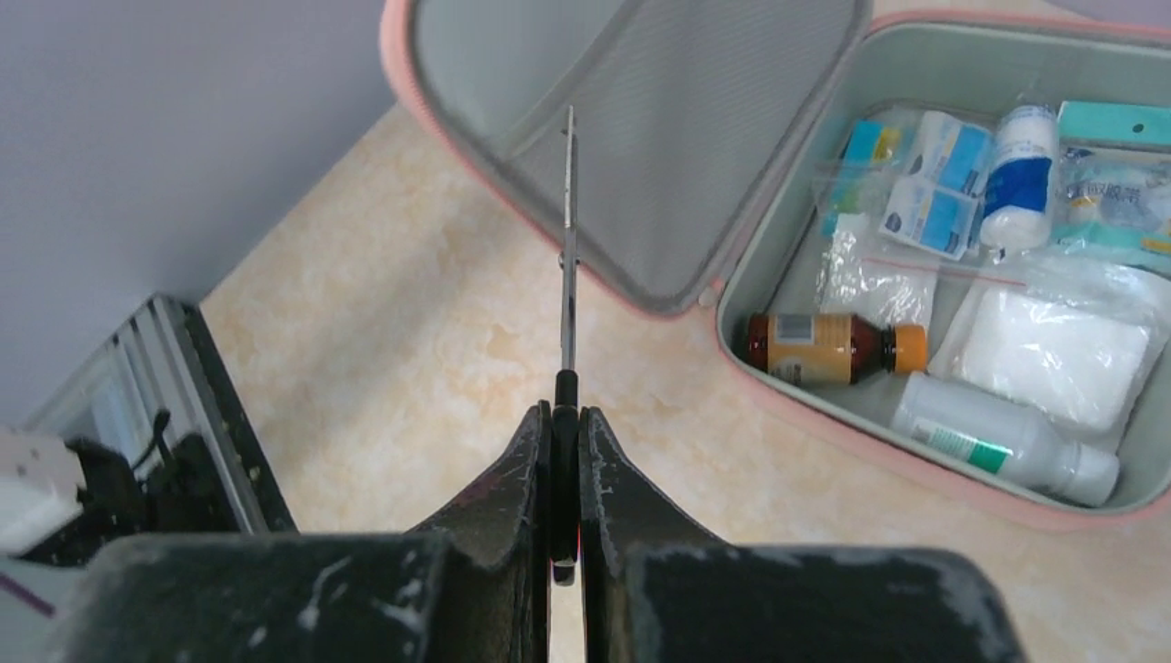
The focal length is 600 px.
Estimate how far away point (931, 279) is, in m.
0.363
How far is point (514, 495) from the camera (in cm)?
8.8
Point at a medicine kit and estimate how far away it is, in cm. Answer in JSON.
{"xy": [725, 95], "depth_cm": 30.8}
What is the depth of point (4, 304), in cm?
60.9
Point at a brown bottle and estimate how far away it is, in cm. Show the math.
Pixel: (827, 348)
Edge pixels: (744, 349), (927, 349)
Span in the image = 927 - 744 = 183 px
True span ~ 10.3 cm
Distance = focal length * true span / span in the image = 600 * 10.3 / 183 = 33.8 cm
